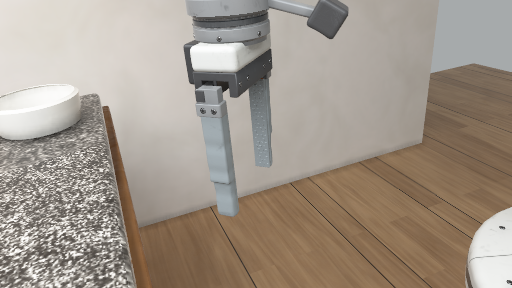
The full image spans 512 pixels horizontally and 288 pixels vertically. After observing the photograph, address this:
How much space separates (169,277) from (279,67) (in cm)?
119.5

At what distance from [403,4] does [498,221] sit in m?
2.044

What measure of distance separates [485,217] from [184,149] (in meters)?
1.593

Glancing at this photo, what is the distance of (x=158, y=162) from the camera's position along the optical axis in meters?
2.034

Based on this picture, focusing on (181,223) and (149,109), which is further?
(181,223)

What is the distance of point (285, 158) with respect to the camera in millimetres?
2350

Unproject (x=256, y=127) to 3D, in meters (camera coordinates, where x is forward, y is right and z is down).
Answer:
(0.405, 0.001, -0.017)

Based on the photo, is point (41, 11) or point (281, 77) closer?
point (41, 11)

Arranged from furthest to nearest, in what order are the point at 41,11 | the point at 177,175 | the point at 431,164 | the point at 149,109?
the point at 431,164
the point at 177,175
the point at 149,109
the point at 41,11

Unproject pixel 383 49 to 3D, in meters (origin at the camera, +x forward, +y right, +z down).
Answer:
(2.328, 0.763, -0.566)

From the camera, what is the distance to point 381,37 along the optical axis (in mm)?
2289

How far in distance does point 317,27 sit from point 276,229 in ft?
5.978

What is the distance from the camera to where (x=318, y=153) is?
2436mm

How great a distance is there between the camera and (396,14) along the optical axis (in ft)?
7.444

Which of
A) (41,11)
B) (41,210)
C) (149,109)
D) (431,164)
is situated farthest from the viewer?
(431,164)

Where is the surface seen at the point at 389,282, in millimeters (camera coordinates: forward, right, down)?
(1658, 569, 590)

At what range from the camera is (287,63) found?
2.111 meters

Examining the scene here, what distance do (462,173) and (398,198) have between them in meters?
0.507

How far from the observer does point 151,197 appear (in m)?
2.096

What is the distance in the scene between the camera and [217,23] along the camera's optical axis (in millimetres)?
293

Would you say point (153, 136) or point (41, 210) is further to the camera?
point (153, 136)

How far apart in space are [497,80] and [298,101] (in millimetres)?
2680

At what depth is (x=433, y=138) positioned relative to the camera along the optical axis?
9.245 feet
